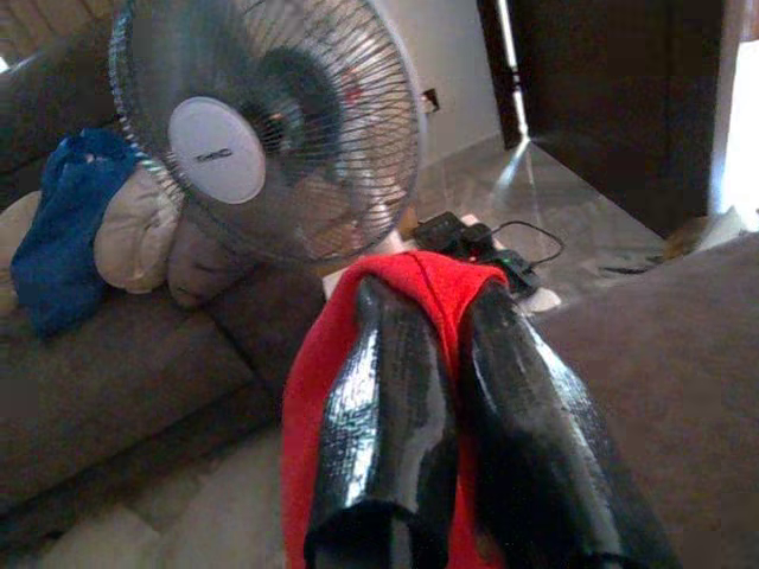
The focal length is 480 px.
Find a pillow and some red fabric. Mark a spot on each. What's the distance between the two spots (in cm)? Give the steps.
Pillow: pixel (135, 234), depth ~ 87.9 cm
Red fabric: pixel (441, 283), depth ~ 7.6 cm
Difference in the image plane ~ 46.6 cm
Depth difference = 87.9 - 7.6 = 80.3 cm
Total distance = sqrt(difference in the image plane**2 + depth difference**2) = sqrt(46.6**2 + 80.3**2) = 92.8 cm
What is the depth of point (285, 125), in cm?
44.9
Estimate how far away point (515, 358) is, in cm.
6.3
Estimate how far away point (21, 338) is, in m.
0.971
